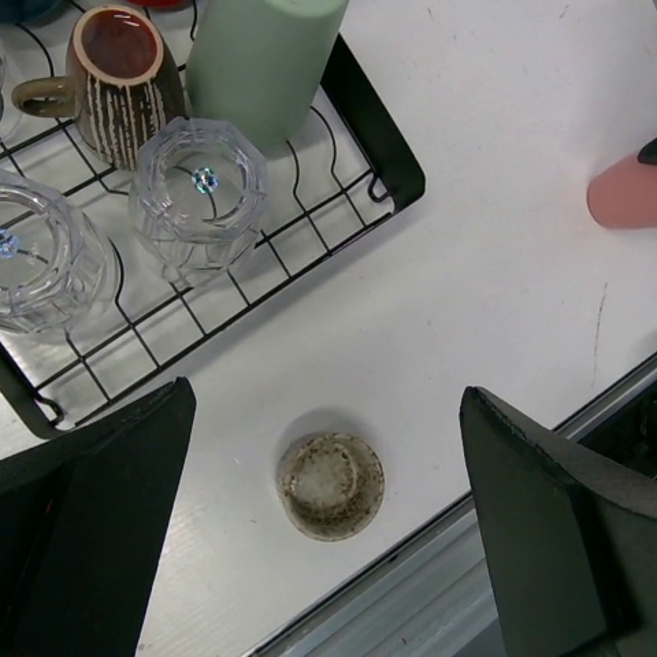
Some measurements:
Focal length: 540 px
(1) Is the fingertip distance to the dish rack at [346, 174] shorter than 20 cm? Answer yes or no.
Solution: no
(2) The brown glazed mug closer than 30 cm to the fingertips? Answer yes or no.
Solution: yes
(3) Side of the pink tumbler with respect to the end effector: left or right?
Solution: right
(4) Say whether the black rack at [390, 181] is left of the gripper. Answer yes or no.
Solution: no
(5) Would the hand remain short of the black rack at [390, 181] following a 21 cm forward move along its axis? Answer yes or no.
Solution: yes
